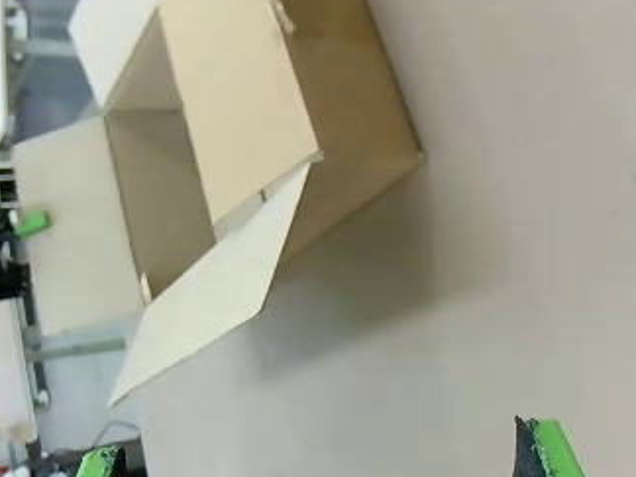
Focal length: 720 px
camera range to the surface at <499, 250>: 49.3 cm
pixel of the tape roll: tape roll not found
the surface at <230, 77> depth estimate: 54.2 cm
box position in the image: <313, 57>
